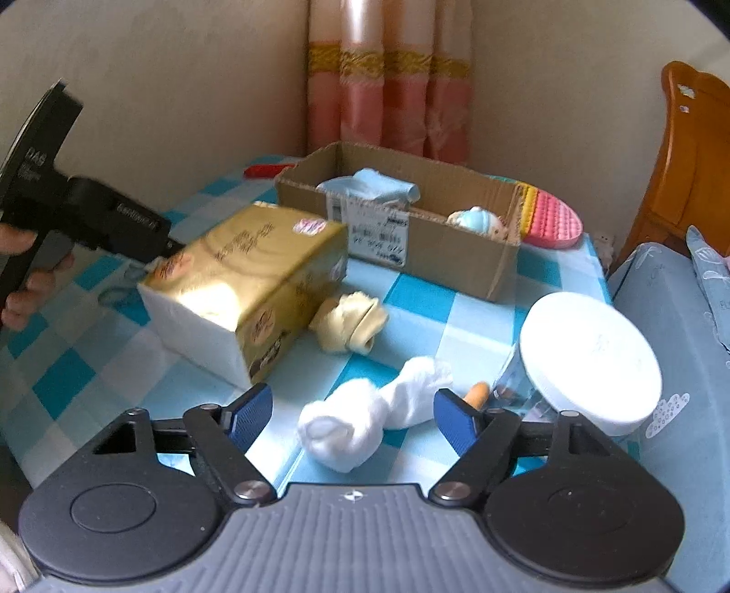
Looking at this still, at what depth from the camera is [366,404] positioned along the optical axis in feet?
0.540

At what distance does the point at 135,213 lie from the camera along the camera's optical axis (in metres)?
0.180

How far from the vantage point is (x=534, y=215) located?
410 millimetres

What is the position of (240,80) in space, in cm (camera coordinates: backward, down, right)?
(-42.6, -37.2, -18.1)

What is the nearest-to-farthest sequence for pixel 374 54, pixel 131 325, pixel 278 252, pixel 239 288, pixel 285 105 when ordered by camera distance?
pixel 239 288 → pixel 278 252 → pixel 131 325 → pixel 374 54 → pixel 285 105

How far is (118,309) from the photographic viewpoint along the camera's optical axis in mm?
260

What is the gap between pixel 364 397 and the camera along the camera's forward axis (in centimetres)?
17.2

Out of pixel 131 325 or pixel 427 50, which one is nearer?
pixel 131 325

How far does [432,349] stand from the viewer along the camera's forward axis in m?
0.244

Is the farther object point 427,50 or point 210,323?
point 427,50

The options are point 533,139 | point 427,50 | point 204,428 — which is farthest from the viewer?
point 533,139

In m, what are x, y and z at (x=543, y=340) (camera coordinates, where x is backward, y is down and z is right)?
(-0.159, 0.014, 0.099)

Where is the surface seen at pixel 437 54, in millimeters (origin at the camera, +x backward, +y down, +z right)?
(-578, -576, 186)

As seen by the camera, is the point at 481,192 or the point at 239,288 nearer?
the point at 239,288

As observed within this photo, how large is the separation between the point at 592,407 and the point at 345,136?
0.573 meters

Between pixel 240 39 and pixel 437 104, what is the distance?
0.467m

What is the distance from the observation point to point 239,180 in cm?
46.8

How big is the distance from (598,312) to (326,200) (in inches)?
9.22

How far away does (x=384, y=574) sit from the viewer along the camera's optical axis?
0.037 m

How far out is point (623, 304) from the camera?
764 mm

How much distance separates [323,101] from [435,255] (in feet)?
1.629

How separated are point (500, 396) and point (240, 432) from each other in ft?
0.533

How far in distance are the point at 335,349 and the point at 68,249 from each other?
20.5 centimetres
